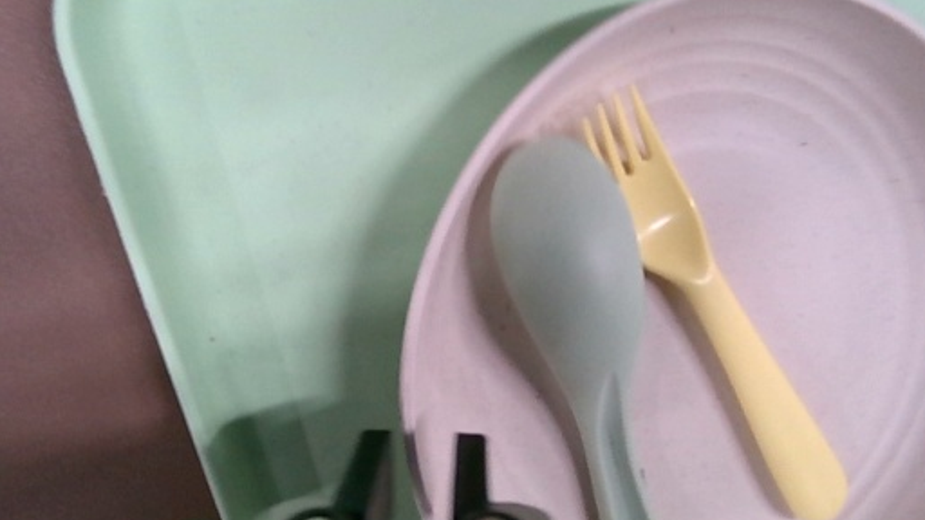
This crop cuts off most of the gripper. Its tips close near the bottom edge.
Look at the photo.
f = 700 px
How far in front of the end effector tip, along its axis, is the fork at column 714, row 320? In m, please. 0.034 m.
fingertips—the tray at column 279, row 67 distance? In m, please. 0.106 m.
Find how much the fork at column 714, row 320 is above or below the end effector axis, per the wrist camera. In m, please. Up by 0.036 m.
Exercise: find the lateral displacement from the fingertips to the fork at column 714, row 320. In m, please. Right by 0.079 m.
